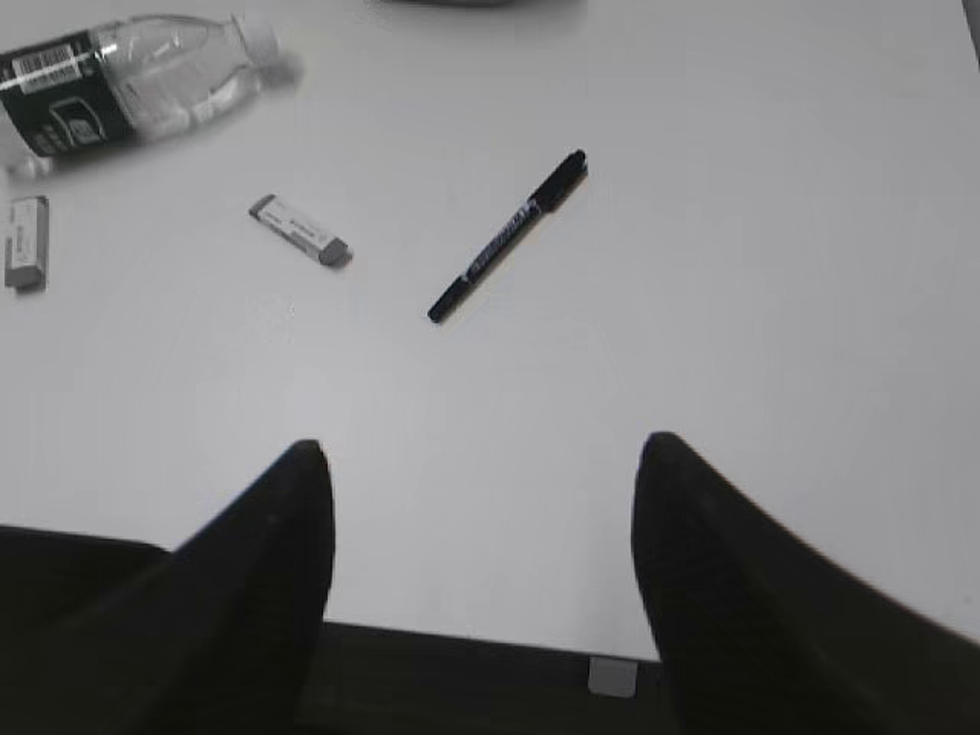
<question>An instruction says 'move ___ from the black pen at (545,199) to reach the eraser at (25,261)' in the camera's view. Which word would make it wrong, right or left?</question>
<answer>Right.</answer>
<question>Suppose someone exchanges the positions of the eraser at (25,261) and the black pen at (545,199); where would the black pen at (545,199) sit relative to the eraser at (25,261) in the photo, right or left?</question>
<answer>Left.</answer>
